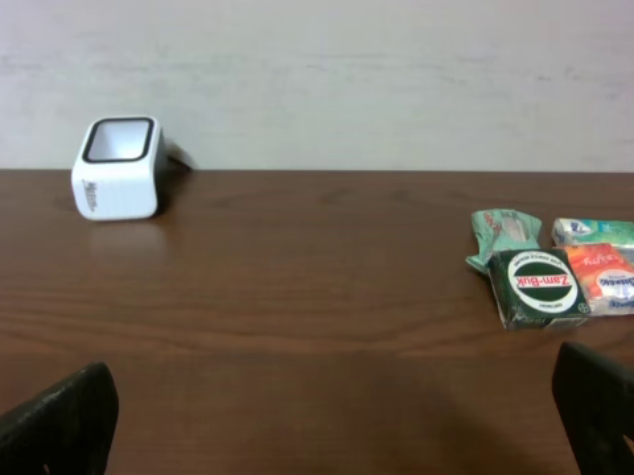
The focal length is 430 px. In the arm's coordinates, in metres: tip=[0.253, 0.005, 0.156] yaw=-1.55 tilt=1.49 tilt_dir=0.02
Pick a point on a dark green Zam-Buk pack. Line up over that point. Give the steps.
Dark green Zam-Buk pack: pixel (540, 298)
Where the gripper would land: below the picture
Error right in the picture ≈ 0.170 m
Error up in the picture ≈ 0.204 m
Picture right, in the arm's axes = (cos(yaw), sin(yaw)) = (cos(-1.55), sin(-1.55)) = (0.021, -1.000)
Picture up, in the arm's axes = (-sin(yaw), cos(yaw)) = (1.000, 0.021)
Move = error right * picture right + error up * picture up = 0.170 * (0.021, -1.000) + 0.204 * (1.000, 0.021) = (0.208, -0.166) m
Goal = tip + move = (0.253, 0.005) + (0.208, -0.166) = (0.461, -0.161) m
Distance to move = sqrt(0.208^2 + (-0.166)^2) = 0.266 m
Lined up before moving (within 0.02 m)? 0.266 >= 0.02, so no
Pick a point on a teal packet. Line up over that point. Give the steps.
Teal packet: pixel (505, 228)
Where the gripper would land: below the picture
Error right in the picture ≈ 0.177 m
Error up in the picture ≈ 0.302 m
Picture right, in the arm's axes = (cos(yaw), sin(yaw)) = (cos(-1.55), sin(-1.55)) = (0.021, -1.000)
Picture up, in the arm's axes = (-sin(yaw), cos(yaw)) = (1.000, 0.021)
Move = error right * picture right + error up * picture up = 0.177 * (0.021, -1.000) + 0.302 * (1.000, 0.021) = (0.306, -0.171) m
Goal = tip + move = (0.253, 0.005) + (0.306, -0.171) = (0.559, -0.166) m
Distance to move = sqrt(0.306^2 + (-0.171)^2) = 0.351 m
Lined up before moving (within 0.02 m)? 0.351 >= 0.02, so no
